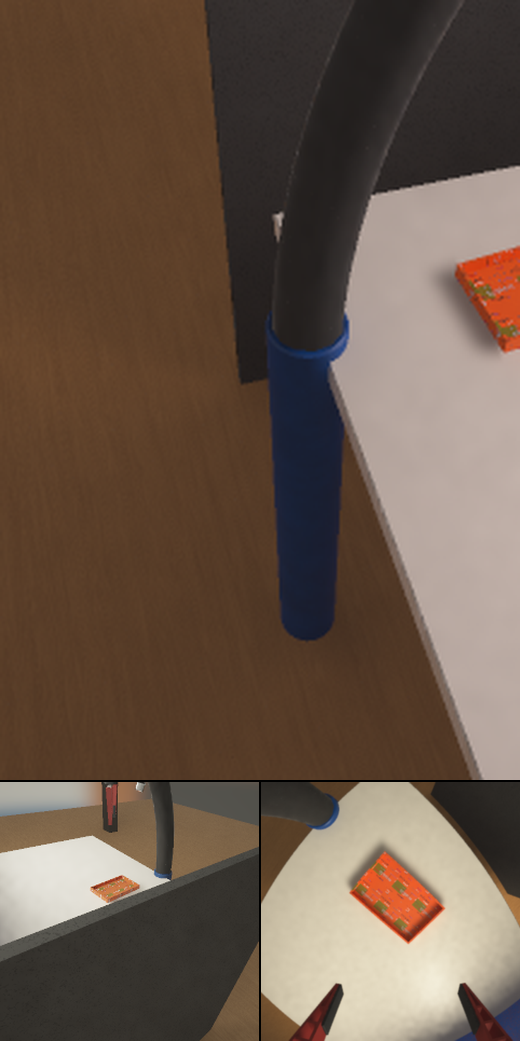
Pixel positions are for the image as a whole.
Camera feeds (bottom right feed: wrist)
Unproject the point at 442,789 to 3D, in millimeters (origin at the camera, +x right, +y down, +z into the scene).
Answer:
(273, -666, 771)

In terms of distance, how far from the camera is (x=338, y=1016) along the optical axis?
20.81 inches

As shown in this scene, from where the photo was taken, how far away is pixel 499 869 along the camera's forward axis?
0.938 m

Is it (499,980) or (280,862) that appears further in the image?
(280,862)

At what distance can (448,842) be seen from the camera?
0.358 m

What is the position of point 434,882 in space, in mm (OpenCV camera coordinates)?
(100, -64, 386)

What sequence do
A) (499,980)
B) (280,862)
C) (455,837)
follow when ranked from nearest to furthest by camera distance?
(455,837)
(499,980)
(280,862)

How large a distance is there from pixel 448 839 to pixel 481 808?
486mm

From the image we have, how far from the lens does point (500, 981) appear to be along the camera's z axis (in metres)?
0.449

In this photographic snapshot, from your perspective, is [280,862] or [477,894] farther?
[280,862]

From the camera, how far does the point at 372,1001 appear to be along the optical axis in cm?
49.4

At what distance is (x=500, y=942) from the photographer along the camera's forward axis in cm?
41.3

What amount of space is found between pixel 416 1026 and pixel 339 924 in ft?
1.435

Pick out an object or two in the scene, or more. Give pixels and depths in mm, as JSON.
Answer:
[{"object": "tray", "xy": [396, 898], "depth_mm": 399}]

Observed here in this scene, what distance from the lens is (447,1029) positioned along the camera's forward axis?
51.9 cm

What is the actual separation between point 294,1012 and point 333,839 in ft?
2.129

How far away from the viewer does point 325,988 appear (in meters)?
0.495

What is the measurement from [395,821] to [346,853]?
0.434 feet
